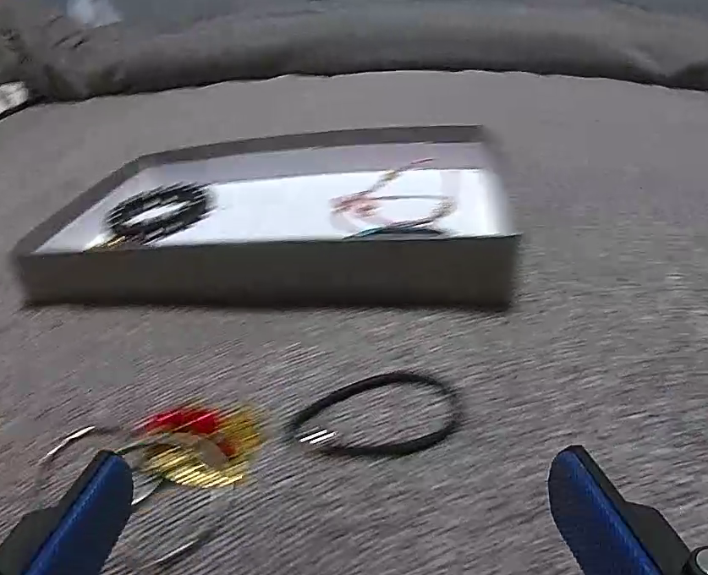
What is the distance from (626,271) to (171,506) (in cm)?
24.1

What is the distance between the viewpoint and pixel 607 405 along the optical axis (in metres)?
0.170

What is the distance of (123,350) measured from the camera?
0.746ft

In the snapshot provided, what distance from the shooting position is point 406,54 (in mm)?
790

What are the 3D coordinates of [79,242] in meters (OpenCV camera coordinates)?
(-0.199, -0.035, 0.342)

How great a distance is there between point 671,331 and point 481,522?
130 millimetres

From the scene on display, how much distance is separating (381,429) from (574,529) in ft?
0.293

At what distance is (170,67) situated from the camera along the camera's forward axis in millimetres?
862

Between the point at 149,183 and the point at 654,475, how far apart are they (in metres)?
0.432

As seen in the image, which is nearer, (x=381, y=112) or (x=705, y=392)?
(x=705, y=392)

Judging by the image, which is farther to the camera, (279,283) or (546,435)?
(279,283)

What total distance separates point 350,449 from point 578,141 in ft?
1.367

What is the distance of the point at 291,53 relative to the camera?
82.1 centimetres

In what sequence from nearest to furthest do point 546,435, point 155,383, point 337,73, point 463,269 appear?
point 546,435 → point 155,383 → point 463,269 → point 337,73

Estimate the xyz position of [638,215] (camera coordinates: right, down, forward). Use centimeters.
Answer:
(19.2, -5.1, 31.3)

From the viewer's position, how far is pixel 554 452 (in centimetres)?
15.6

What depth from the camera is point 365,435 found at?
0.567 ft

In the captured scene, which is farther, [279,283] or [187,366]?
[279,283]

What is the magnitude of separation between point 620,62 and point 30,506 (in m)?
0.916

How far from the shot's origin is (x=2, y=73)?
38.49 inches

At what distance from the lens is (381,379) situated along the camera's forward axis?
19.6cm

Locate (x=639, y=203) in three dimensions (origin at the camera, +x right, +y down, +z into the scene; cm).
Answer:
(20.5, -6.2, 33.2)

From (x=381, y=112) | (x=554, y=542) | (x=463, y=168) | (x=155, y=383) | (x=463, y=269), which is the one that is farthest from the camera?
(x=381, y=112)
